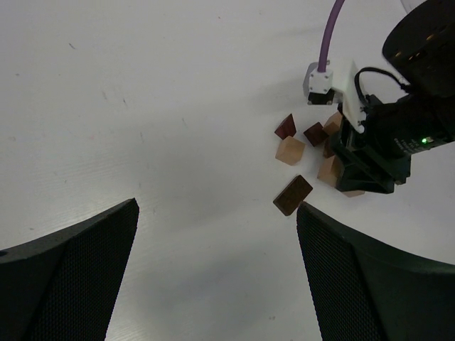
From the gripper, is the light tan block seen at (289, 152) toward the left or right edge of the image?
Answer:
right
Is the gripper positioned left of the dark reddish-brown block seen at (286, 128)? (Y/N)
Answer:
Y
To reach the dark reddish-brown block seen at (286, 128), which vertical direction in the picture must the dark brown wood block seen at (288, 200) travel?
Answer:
up
Based on the image, should the gripper go right or left to steer clear of the dark brown wood block seen at (288, 200)?
Answer:
left
